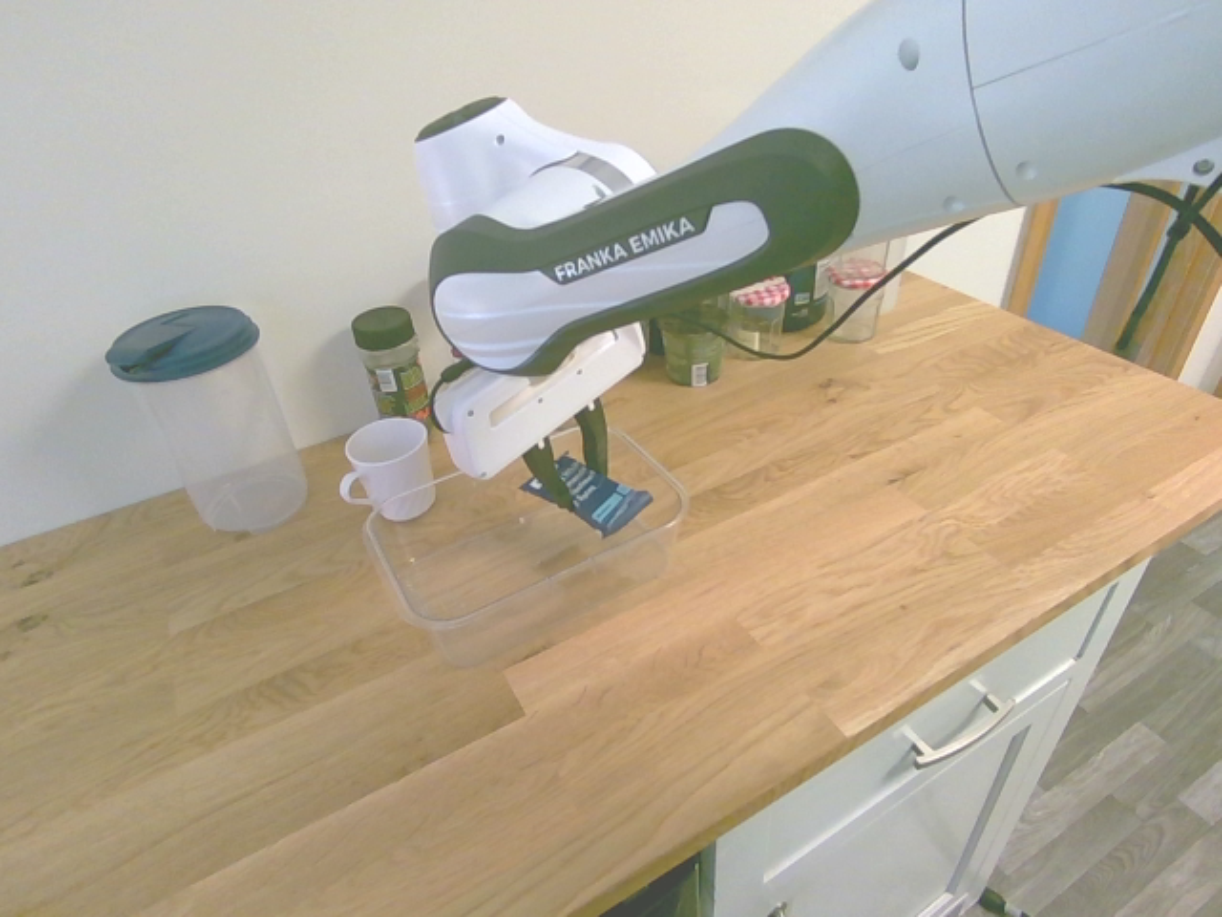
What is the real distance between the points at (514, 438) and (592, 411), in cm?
9.1
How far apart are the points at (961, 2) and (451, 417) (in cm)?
40.9
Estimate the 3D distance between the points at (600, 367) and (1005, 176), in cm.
38.3
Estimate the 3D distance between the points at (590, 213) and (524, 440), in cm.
27.7
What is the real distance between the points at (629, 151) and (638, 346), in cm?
21.4
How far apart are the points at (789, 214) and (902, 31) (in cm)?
7.8
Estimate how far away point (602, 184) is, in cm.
44.9
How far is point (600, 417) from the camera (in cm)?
67.5
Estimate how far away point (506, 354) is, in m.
0.425
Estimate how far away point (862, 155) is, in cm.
30.5
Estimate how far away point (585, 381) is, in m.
0.636
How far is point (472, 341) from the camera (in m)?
0.427
